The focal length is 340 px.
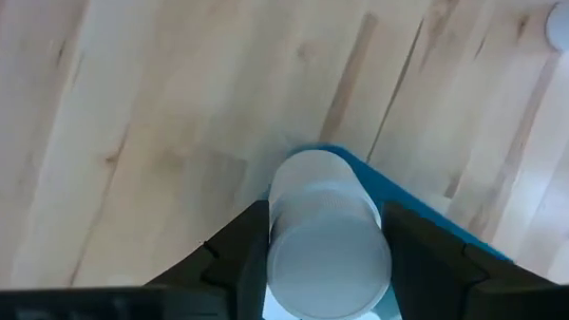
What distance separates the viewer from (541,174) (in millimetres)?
301

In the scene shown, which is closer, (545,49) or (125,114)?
(125,114)

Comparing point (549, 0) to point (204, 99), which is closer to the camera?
point (204, 99)

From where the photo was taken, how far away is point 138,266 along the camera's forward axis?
0.870ft

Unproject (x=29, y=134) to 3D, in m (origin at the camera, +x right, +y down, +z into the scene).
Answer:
(-0.172, -0.017, 0.237)

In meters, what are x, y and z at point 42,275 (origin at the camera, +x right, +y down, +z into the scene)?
(-0.176, 0.084, 0.256)

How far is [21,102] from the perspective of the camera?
23.3 centimetres

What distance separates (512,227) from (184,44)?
1.057 feet

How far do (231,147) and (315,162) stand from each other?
0.420ft

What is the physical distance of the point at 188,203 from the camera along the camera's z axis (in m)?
0.261

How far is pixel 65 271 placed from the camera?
0.258m

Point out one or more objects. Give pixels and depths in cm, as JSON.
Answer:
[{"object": "gripped bottle", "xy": [326, 236], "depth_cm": 8.9}]

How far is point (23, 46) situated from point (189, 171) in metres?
0.131

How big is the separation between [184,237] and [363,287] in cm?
20.1

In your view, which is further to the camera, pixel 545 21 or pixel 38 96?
pixel 545 21

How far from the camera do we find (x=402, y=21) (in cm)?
25.8

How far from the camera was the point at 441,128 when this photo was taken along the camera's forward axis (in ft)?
0.916

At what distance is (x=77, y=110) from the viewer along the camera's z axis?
0.239m
